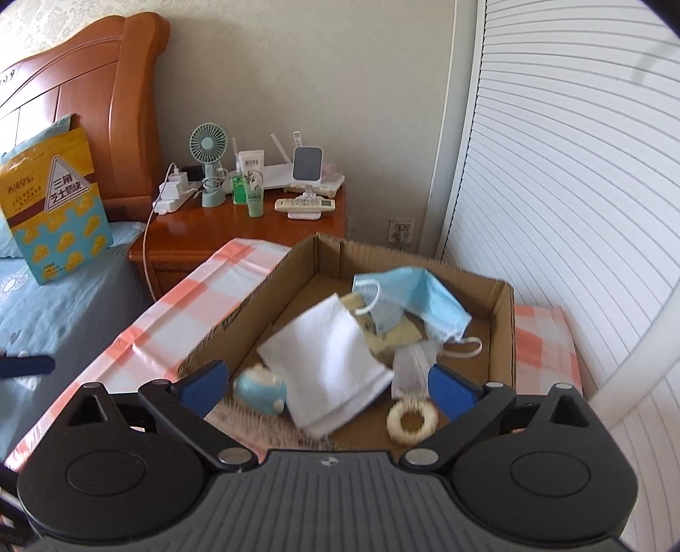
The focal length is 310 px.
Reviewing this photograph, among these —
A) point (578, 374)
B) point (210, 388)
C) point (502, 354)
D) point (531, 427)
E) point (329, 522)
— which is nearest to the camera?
point (329, 522)

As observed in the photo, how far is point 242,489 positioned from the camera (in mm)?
44

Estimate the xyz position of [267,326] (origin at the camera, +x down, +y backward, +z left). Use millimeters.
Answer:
(39, -341, 67)

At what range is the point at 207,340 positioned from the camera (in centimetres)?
25.0

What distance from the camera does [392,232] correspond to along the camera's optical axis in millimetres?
1029

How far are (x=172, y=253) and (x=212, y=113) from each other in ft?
1.57

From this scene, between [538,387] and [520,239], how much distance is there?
0.34 m

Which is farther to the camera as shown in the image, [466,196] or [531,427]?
[466,196]

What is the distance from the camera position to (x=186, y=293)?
40.9 centimetres

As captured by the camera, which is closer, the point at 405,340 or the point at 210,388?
the point at 210,388

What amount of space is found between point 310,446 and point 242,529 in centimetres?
16.9

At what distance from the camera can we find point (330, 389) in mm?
266

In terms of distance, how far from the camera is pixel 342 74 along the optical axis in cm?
71.3

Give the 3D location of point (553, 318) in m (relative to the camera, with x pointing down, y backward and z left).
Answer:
(0.041, -0.384, -0.334)

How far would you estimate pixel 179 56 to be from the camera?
0.65 meters

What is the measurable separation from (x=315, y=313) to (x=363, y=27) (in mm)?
793

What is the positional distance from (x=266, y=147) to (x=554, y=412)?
94.0cm

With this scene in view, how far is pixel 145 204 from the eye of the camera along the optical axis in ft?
2.33

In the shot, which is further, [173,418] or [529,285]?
[529,285]

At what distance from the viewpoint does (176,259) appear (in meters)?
0.60

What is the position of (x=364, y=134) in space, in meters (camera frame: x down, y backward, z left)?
(-0.449, -0.824, -0.100)

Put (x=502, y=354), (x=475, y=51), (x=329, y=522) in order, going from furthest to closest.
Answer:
(x=475, y=51)
(x=502, y=354)
(x=329, y=522)

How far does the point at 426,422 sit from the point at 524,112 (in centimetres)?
59.3
